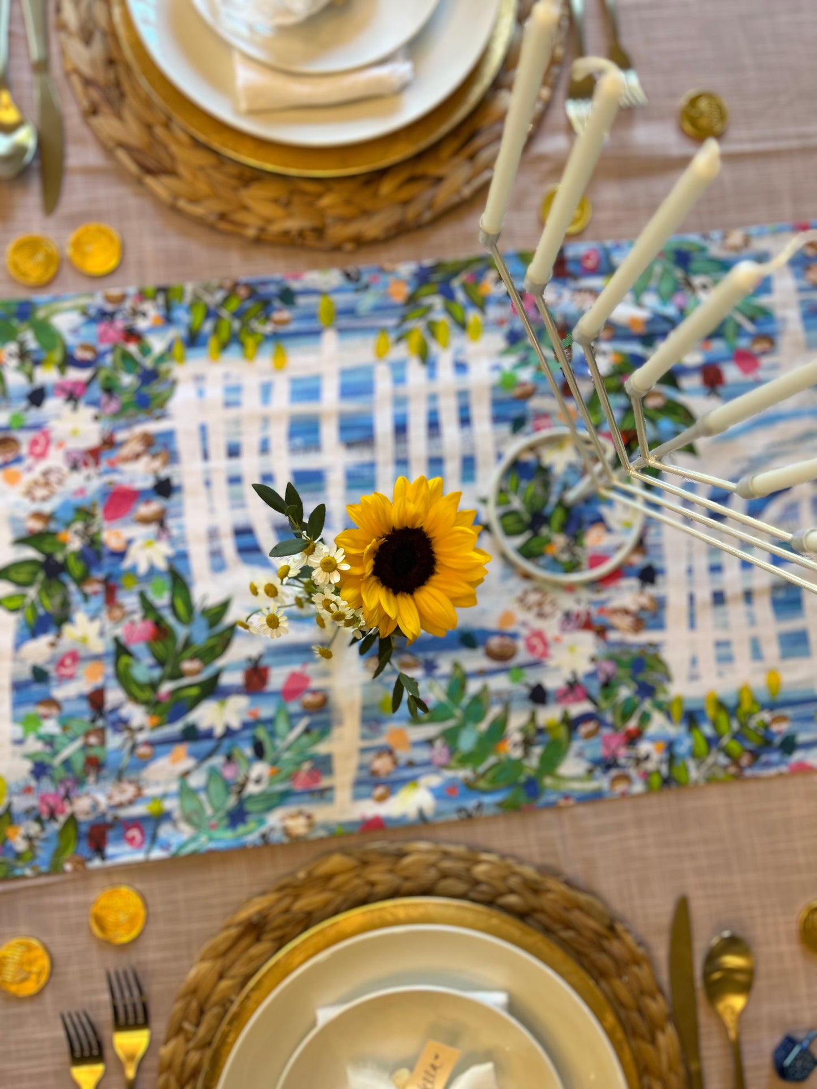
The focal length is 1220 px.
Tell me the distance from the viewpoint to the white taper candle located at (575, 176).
22.6 in.
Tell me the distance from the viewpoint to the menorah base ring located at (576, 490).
39.5 in.
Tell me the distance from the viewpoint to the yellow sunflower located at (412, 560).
29.9 in.
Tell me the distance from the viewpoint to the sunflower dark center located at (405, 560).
29.8 in.
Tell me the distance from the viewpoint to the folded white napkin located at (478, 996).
36.0 in.
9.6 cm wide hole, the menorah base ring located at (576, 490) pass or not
No.
